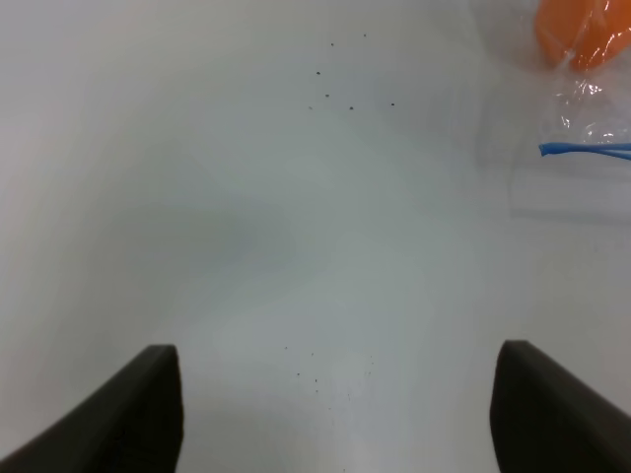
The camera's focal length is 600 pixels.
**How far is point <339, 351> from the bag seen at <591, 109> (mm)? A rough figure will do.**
Around 286 mm.

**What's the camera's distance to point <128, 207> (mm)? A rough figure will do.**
Around 436 mm.

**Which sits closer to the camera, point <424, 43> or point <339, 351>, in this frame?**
Point <339, 351>.

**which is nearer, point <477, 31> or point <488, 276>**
Point <488, 276>.

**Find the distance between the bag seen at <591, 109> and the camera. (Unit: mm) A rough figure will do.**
Around 482 mm.

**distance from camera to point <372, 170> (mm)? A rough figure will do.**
Around 452 mm.

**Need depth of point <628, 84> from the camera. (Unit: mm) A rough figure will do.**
Around 496 mm.

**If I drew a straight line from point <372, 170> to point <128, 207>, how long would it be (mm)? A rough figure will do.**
Around 181 mm.

